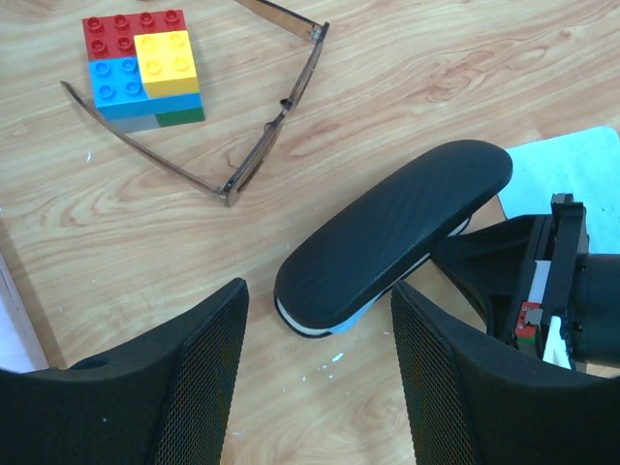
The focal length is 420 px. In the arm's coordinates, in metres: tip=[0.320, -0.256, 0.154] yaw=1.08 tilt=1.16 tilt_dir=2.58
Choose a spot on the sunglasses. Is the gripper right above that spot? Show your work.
Sunglasses: at (255, 157)
Going straight down, the gripper lands at: (297, 310)
Gap right in the image: about -0.028 m
Gap up in the image: about 0.099 m
Image right, in the arm's axes = (cos(yaw), sin(yaw)) = (cos(1.08), sin(1.08)) = (0.471, 0.882)
Image up, in the arm's axes = (-sin(yaw), cos(yaw)) = (-0.882, 0.471)
Move = gap right * image right + gap up * image up = -0.028 * (0.471, 0.882) + 0.099 * (-0.882, 0.471) = (-0.101, 0.022) m
Goal = tip + move = (0.320, -0.256) + (-0.101, 0.022) = (0.219, -0.234) m
Length of the move = sqrt((-0.101)^2 + 0.022^2) = 0.103 m
Lined up (within 0.02 m)? 0.103 >= 0.02, so no
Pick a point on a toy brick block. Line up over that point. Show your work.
Toy brick block: at (145, 64)
Going straight down, the gripper lands at: (297, 310)
Gap right in the image: about -0.093 m
Gap up in the image: about 0.138 m
Image right, in the arm's axes = (cos(yaw), sin(yaw)) = (cos(1.08), sin(1.08)) = (0.471, 0.882)
Image up, in the arm's axes = (-sin(yaw), cos(yaw)) = (-0.882, 0.471)
Move = gap right * image right + gap up * image up = -0.093 * (0.471, 0.882) + 0.138 * (-0.882, 0.471) = (-0.166, -0.017) m
Goal = tip + move = (0.320, -0.256) + (-0.166, -0.017) = (0.154, -0.273) m
Length of the move = sqrt((-0.166)^2 + (-0.017)^2) = 0.167 m
Already lined up (within 0.02 m)? 0.167 >= 0.02, so no
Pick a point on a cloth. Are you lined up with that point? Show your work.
Cloth: at (579, 178)
Going straight down, the gripper lands at: (297, 310)
Gap right in the image: about 0.239 m
Gap up in the image: about 0.123 m
Image right, in the arm's axes = (cos(yaw), sin(yaw)) = (cos(1.08), sin(1.08)) = (0.471, 0.882)
Image up, in the arm's axes = (-sin(yaw), cos(yaw)) = (-0.882, 0.471)
Move = gap right * image right + gap up * image up = 0.239 * (0.471, 0.882) + 0.123 * (-0.882, 0.471) = (0.004, 0.269) m
Goal = tip + move = (0.320, -0.256) + (0.004, 0.269) = (0.324, 0.013) m
Length of the move = sqrt(0.004^2 + 0.269^2) = 0.269 m
Lined up (within 0.02 m)? 0.269 >= 0.02, so no
